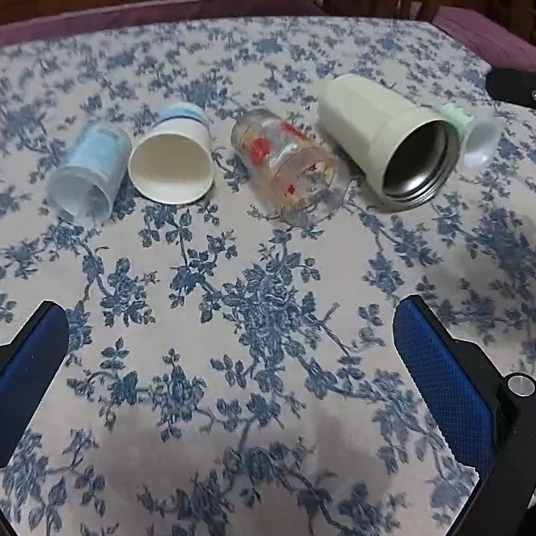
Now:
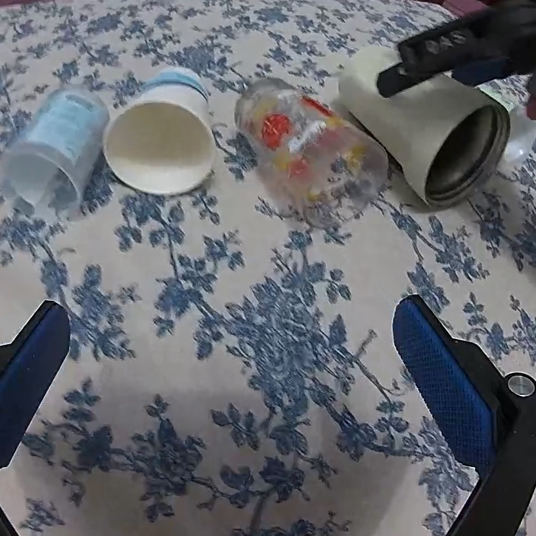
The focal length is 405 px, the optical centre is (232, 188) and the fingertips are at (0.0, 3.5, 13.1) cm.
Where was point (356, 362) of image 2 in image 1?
[322, 326]
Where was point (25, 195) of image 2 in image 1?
[66, 207]
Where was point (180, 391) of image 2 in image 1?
[188, 345]
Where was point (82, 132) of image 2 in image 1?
[111, 157]
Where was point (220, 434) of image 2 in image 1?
[217, 376]
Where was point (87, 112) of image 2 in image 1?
[114, 142]
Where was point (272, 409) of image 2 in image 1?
[256, 359]
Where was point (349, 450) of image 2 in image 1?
[315, 391]
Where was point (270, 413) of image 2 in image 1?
[255, 361]
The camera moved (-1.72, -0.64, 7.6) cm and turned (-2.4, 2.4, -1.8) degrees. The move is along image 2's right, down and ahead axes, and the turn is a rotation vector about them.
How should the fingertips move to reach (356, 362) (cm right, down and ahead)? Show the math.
Same point in image 1: (322, 326)
Lens distortion: too large to triangulate
Depth by eye ≈ 19.2 cm
Right of the camera ≈ 6.5 cm
Down from the camera ≈ 9.2 cm
From the fingertips = (right, down, depth) - fingertips = (6.5, 9.2, 19.2) - (0.0, 3.5, 13.1) = (6.5, 5.7, 6.1) cm
Between the fingers? no
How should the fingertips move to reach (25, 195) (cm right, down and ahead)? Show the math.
Same point in image 1: (66, 207)
Lens distortion: too large to triangulate
Depth by eye ≈ 24.9 cm
Right of the camera ≈ -14.1 cm
Down from the camera ≈ 0.5 cm
From the fingertips = (right, down, depth) - fingertips = (-14.1, 0.5, 24.9) - (0.0, 3.5, 13.1) = (-14.1, -3.0, 11.8) cm
Between the fingers? no
